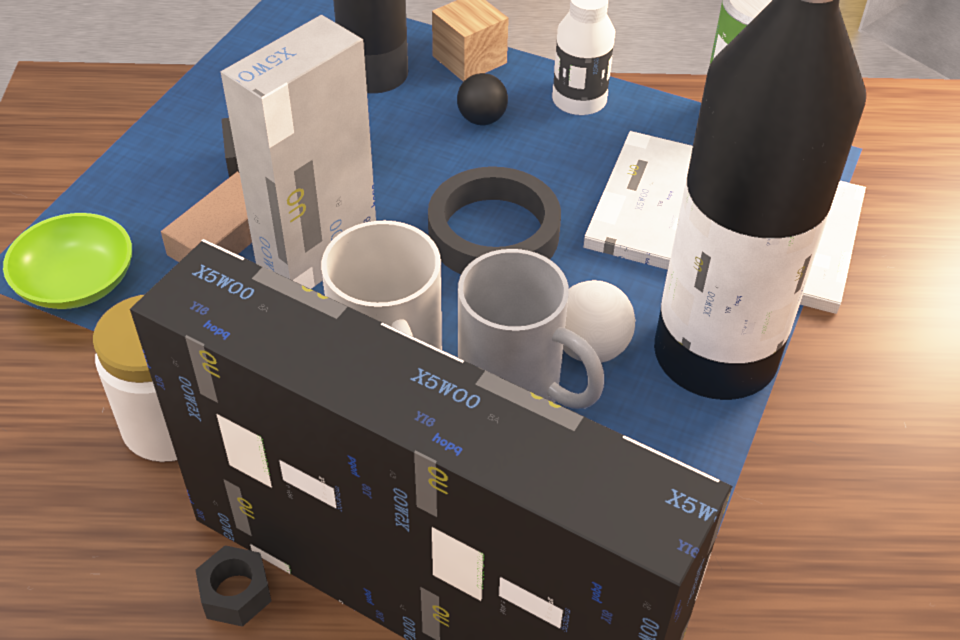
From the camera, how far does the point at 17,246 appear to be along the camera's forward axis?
853mm

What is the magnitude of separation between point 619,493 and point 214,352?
20.5 centimetres

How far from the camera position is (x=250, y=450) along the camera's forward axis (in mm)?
618

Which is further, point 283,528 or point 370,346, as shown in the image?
point 283,528

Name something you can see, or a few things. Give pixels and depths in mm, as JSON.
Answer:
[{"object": "cube", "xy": [469, 37], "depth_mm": 993}, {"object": "ball", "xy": [482, 99], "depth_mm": 955}]

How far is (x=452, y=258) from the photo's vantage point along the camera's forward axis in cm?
86.6

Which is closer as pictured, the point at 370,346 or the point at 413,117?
the point at 370,346

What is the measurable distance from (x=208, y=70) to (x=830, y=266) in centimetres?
55.4

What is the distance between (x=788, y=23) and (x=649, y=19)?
5.522 feet

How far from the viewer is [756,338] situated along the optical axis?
2.469 feet

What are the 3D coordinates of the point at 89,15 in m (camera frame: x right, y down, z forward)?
(-0.736, -0.574, 2.211)

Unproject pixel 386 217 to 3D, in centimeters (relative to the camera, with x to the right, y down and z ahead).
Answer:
(-7.3, -8.0, 91.2)

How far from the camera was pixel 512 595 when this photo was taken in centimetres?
57.1

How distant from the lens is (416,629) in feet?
2.175

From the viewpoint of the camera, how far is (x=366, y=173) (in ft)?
2.744

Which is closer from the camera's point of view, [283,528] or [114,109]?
[283,528]

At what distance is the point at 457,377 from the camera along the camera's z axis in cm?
55.5

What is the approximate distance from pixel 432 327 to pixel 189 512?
192 mm
